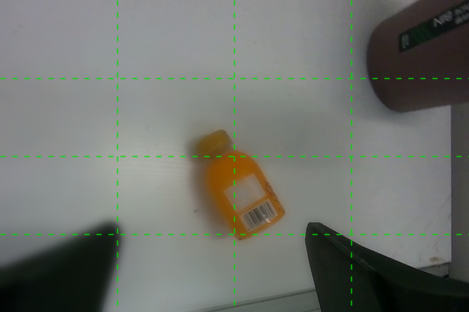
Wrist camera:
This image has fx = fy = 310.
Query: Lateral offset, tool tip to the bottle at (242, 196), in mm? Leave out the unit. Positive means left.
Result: -24
